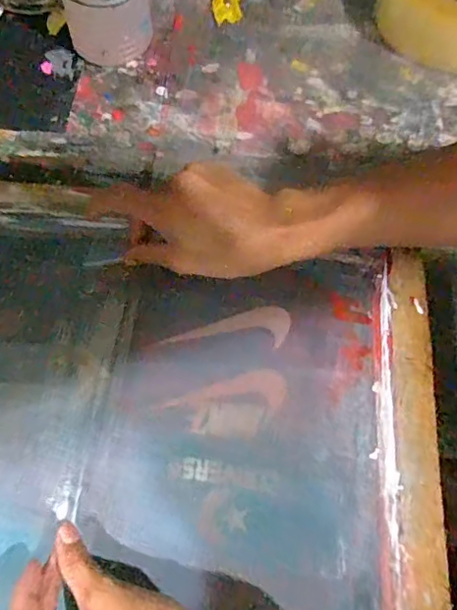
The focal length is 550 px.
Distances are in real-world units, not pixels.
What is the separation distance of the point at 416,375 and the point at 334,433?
0.230 ft

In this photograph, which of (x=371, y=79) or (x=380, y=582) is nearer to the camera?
(x=380, y=582)

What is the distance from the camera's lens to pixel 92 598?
340mm

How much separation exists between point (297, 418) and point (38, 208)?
0.837 ft

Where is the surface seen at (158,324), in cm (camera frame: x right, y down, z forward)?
(-5.6, 1.3, 43.1)

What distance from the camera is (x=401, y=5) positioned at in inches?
20.88

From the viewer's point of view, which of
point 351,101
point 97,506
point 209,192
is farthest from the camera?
point 351,101

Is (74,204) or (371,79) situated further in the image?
(371,79)

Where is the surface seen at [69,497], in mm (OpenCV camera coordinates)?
(-113, 131, 398)

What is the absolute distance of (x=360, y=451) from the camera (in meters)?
0.414

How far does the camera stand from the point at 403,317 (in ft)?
1.353

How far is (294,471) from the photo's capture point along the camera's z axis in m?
0.413

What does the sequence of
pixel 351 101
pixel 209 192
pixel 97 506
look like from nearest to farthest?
pixel 209 192 → pixel 97 506 → pixel 351 101

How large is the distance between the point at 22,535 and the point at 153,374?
140 mm

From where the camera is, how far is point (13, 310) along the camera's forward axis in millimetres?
426

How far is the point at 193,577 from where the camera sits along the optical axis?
39.0cm

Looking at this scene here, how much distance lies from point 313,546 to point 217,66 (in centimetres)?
41.8

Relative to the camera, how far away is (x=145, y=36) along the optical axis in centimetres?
52.4

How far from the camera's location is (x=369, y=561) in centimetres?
39.5

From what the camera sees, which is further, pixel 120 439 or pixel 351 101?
pixel 351 101

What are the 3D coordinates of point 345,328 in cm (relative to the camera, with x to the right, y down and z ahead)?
(8.7, 1.4, 44.1)

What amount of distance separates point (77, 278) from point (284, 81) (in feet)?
0.909

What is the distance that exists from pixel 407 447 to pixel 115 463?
0.198m
